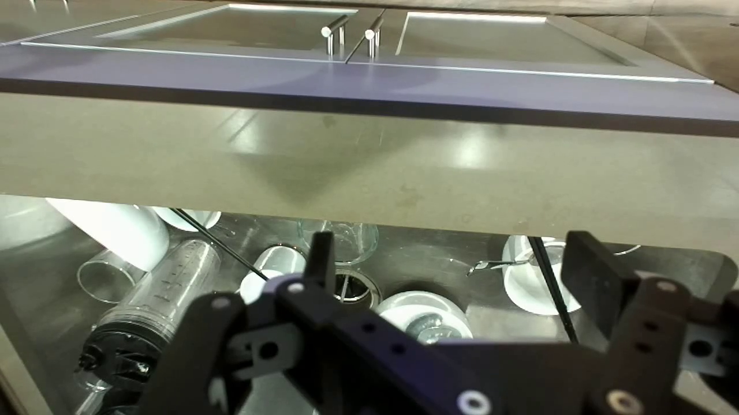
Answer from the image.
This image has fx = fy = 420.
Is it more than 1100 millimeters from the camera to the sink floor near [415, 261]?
no
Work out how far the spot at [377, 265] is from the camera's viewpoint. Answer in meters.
0.64 meters from the camera.
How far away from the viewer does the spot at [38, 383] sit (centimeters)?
About 61 centimeters from the camera.
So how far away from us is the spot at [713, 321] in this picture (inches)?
I'd say 4 inches.
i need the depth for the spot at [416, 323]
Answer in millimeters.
Around 613 millimeters.
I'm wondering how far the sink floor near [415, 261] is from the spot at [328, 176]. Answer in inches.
Best guess: 14 inches.
